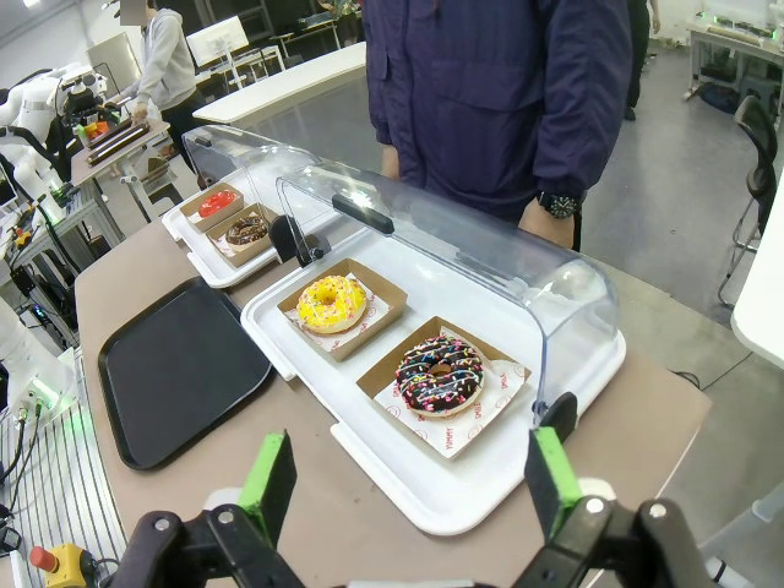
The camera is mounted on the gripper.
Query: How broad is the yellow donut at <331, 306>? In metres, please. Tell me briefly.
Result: 0.088 metres
